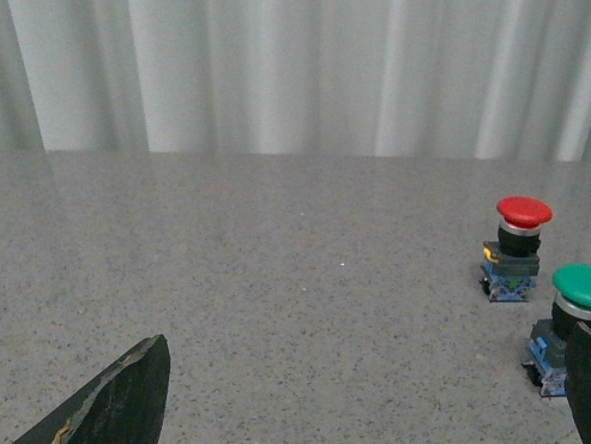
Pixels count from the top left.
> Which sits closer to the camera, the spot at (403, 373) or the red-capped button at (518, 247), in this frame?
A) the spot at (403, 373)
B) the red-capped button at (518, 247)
A
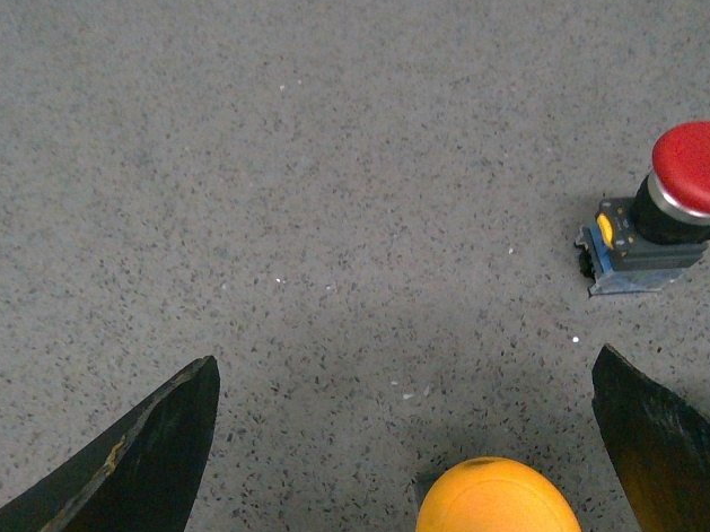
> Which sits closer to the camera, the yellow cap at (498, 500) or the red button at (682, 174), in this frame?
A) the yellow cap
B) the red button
A
